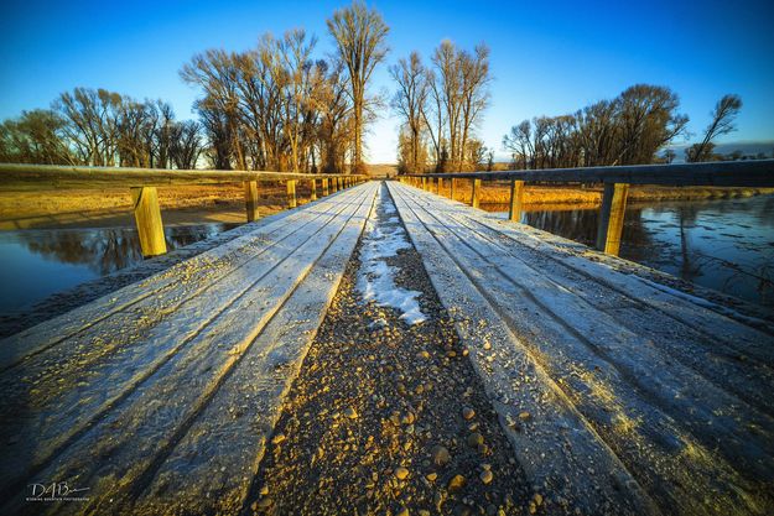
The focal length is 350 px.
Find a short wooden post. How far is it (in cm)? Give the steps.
Location: (612, 218)
Opposite edges: (607, 253), (617, 183)
Span in pixels = √((617 − 607)² + (253 − 183)²) = 71 px
Actual span ≈ 65.0 cm
Depth = focal length × actual span / span in pixels = 350 × 65.0 / 71 = 320.4 cm
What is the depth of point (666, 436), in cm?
141.4
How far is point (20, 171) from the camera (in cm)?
229.5
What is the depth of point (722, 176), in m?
2.285
